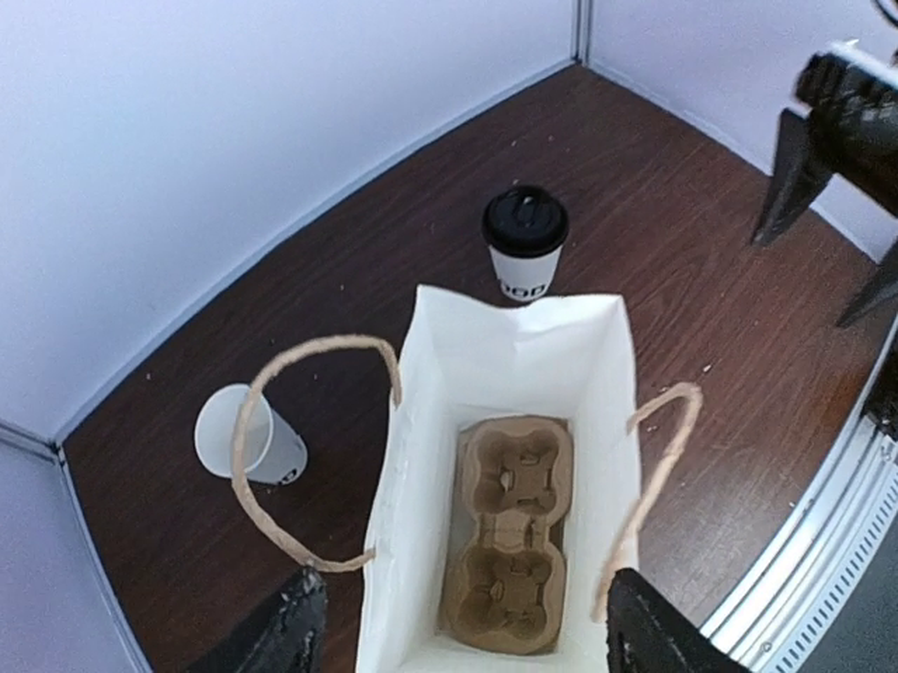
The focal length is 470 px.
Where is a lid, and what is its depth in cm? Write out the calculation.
Position in the image: (525, 220)
Edge pixels: (483, 221), (567, 221)
Span in pixels = 567 - 483 = 84 px
True span ≈ 8.5 cm
Depth = focal length × true span / span in pixels = 470 × 8.5 / 84 = 47.6 cm
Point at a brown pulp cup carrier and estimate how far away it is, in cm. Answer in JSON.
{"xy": [503, 592], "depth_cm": 41.1}
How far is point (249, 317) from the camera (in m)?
0.59
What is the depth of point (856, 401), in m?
0.44
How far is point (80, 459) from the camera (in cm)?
52.2
